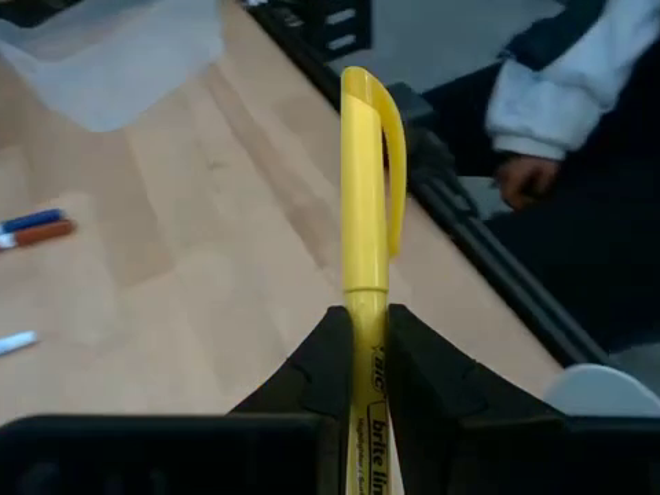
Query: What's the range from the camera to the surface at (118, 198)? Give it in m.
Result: Around 0.384 m
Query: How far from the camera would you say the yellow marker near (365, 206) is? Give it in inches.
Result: Around 4.3 in
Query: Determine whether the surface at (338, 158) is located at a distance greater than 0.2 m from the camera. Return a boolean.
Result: True
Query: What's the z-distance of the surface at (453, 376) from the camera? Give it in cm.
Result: Around 7.0 cm
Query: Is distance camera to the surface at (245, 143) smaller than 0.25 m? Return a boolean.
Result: False
